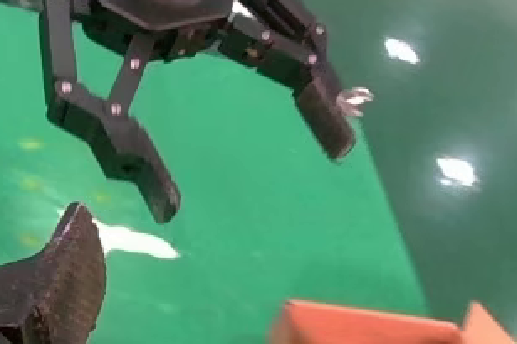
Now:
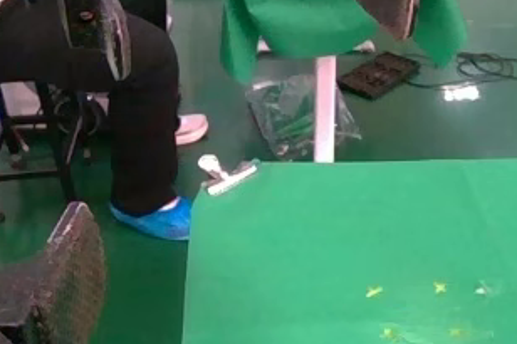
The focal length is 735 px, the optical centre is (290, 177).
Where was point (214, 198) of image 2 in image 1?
out of view
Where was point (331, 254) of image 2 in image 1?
[2, 101]
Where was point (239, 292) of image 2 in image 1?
out of view
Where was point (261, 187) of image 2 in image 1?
out of view
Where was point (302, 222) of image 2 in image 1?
out of view
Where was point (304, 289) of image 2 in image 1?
out of view
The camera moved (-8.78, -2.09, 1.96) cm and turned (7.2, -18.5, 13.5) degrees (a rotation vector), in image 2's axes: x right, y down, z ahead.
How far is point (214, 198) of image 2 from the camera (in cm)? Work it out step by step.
Same point in image 1: out of view, so can't triangulate
Depth ≈ 89.3 cm
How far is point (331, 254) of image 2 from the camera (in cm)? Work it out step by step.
Same point in image 1: (2, 101)
Lens distortion: small
Without the rotation = (2, 101) rotated by (-7.2, 18.5, -13.5) degrees = (253, 233)
Disparity in x = 253 − 331 = -78 px
Pixels from centre = 253 − 290 = -37 px
Depth = (focal length × move right − pixels from centre × move ahead) ÷ disparity = (735 × (-8.78) − (-37) × 1.96) ÷ (-78) = (-6453.3 − (-72.52)) ÷ (-78) = -6380.78 ÷ (-78) = 81.8 cm
